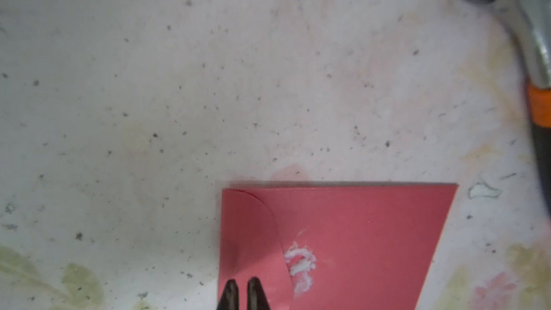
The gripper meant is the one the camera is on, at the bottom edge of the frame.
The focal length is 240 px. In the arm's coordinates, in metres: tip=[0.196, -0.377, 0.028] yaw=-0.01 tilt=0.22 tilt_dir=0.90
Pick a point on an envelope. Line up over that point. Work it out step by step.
Envelope: at (337, 248)
Spot straight below the gripper: (238, 265)
Offset right in the picture ≈ 0.047 m
Offset up in the picture ≈ 0.004 m
Picture right, in the arm's axes = (cos(yaw), sin(yaw)) = (cos(-0.01), sin(-0.01)) = (1.000, -0.010)
Picture up, in the arm's axes = (-sin(yaw), cos(yaw)) = (0.010, 1.000)
Move = offset right × picture right + offset up × picture up = 0.047 × (1.000, -0.010) + 0.004 × (0.010, 1.000) = (0.047, 0.004) m
Target = tip + move = (0.196, -0.377) + (0.047, 0.004) = (0.243, -0.373) m
Length of the move = √(0.047² + 0.004²) = 0.047 m
Lined up before the move (within 0.02 m)? 0.047 ≥ 0.02, so no
